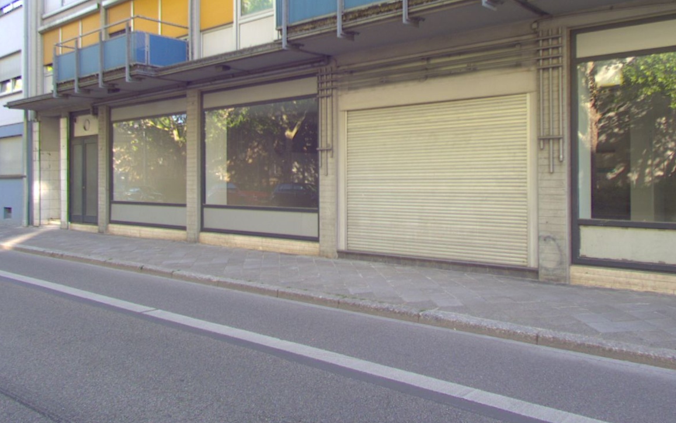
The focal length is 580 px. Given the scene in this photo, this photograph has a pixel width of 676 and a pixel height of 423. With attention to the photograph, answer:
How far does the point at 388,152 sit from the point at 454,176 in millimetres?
1272

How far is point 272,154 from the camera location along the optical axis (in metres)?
20.3

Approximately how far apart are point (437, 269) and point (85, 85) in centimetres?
922

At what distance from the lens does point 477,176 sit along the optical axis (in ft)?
29.1

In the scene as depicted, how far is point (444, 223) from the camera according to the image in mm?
9250

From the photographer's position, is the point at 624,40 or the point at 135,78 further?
the point at 135,78

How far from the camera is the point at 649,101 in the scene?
12.0 metres

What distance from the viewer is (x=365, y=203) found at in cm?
1017

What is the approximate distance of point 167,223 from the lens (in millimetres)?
13828

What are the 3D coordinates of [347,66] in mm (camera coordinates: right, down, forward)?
(167, -2510, 10244)

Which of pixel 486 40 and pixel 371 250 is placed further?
pixel 371 250

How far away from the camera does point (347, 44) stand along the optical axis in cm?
937

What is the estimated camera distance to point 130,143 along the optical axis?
15.9 meters

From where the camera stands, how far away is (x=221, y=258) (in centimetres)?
1097

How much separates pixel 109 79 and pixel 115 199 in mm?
4156

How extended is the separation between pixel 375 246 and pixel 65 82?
8976 mm

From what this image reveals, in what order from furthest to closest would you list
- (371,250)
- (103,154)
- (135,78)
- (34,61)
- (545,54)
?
(34,61)
(103,154)
(135,78)
(371,250)
(545,54)

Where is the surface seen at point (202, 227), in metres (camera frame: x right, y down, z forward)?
(-3.07, 0.35, 13.05)

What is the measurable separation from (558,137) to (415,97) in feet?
7.87

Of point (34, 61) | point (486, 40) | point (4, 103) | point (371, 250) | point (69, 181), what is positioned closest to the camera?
point (486, 40)

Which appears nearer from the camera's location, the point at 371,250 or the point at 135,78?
the point at 371,250

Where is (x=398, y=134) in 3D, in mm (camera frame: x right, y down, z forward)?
(998, -1247, 9694)

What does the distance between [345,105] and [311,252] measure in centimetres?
271
